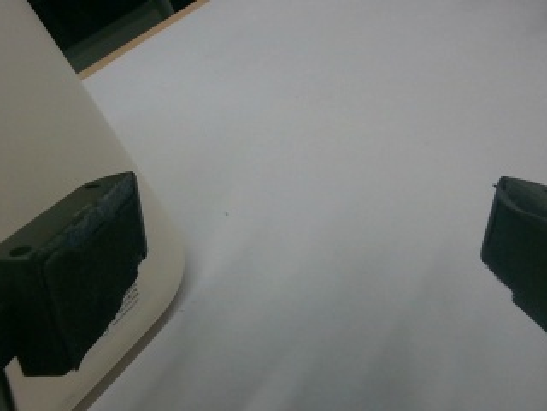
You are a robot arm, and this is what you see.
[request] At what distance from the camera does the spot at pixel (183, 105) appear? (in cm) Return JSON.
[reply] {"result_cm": 29.2}
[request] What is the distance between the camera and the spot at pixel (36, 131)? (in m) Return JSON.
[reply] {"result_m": 0.097}
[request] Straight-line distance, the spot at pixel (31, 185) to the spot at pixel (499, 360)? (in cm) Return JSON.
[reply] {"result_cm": 14.5}
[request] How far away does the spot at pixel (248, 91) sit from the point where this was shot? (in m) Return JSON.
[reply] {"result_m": 0.278}
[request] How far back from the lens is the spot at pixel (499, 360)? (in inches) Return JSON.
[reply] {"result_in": 4.5}
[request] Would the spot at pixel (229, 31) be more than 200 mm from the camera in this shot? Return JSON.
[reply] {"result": true}
